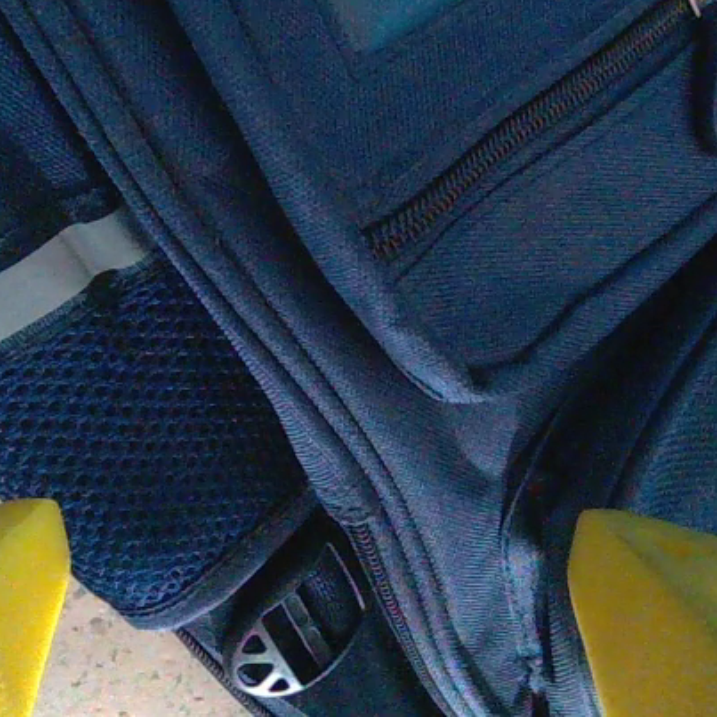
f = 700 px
To pan the camera from the black buckle toward the grey strip, which way should it turn, right or left? Answer: Left
If the grey strip were moved halfway toward the black buckle, would it then be left of the black buckle in the camera's view? Answer: Yes
